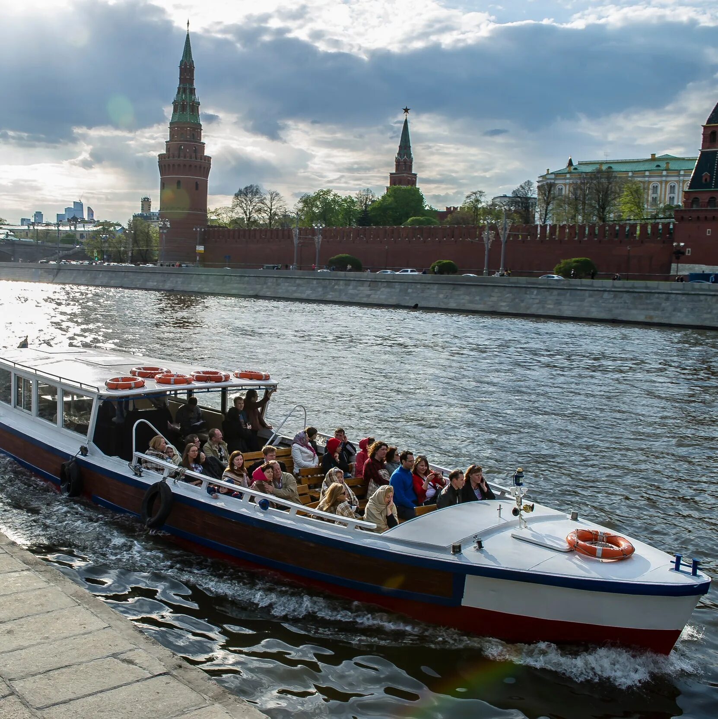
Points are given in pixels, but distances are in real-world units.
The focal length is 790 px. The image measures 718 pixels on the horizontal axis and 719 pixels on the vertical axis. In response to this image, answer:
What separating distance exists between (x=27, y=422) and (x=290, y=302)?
4266 cm

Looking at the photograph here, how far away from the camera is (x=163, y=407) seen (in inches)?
406

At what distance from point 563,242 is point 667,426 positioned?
43521 millimetres

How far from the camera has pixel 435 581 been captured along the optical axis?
22.7 feet

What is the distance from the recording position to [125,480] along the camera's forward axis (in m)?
9.46

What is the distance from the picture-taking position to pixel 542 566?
660 centimetres

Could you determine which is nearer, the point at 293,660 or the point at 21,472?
the point at 293,660

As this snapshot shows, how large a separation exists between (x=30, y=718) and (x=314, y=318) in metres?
37.4

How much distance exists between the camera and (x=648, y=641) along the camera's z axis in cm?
656

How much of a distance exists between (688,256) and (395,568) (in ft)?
170

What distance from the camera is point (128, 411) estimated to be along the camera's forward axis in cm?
993

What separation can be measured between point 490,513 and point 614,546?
1245 mm

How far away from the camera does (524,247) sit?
2393 inches

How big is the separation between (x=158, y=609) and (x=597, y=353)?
23918 millimetres

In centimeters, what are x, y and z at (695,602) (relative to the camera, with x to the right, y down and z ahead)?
(272, 196, 640)

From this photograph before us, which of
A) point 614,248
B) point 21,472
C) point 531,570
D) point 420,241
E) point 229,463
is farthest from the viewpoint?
point 420,241

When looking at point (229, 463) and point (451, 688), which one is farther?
point (229, 463)

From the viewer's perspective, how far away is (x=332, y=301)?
180 feet

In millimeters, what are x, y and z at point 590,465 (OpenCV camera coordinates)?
(4094, 1870, 14000)

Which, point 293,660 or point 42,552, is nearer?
point 293,660

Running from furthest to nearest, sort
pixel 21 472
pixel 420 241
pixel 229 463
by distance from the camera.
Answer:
pixel 420 241 > pixel 21 472 > pixel 229 463

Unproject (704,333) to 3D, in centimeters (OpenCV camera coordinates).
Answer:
(1618, -123, 3712)

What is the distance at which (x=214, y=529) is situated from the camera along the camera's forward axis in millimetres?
8500
